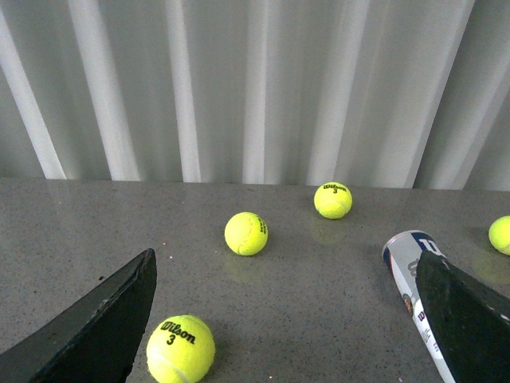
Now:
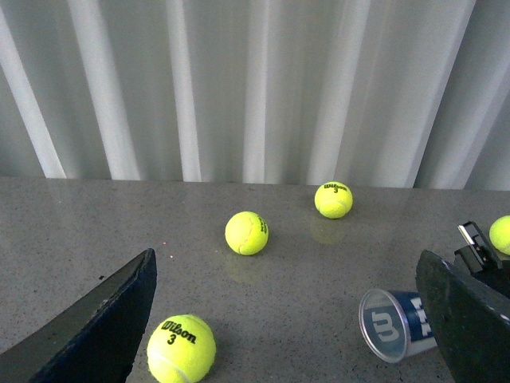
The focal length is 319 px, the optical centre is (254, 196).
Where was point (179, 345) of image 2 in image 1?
[178, 345]
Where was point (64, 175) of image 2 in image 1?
[65, 176]
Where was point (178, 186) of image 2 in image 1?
[177, 186]
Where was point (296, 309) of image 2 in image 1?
[296, 309]
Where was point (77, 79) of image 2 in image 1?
[77, 80]
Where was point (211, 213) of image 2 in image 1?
[211, 214]
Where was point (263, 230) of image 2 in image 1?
[262, 231]
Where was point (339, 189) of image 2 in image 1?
[339, 190]
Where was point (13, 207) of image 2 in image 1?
[13, 207]
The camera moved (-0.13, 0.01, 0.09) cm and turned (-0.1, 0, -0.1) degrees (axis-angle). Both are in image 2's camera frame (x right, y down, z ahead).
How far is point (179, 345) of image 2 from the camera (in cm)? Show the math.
In image 1: (178, 345)
Lens distortion: small
Corrected for the turn = (178, 345) rotated by (0.1, 0, 0.1) degrees = (178, 344)
Shift in x = 178 - 179 = -1 px, too small to triangulate
Depth by eye ≈ 30.3 cm
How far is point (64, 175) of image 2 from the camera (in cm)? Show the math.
In image 1: (65, 176)
Lens distortion: small
Corrected for the turn = (65, 176) rotated by (0.1, 0, 0.1) degrees = (65, 175)
Shift in x = 65 - 64 = 1 px, too small to triangulate
Depth by eye ≈ 68.1 cm
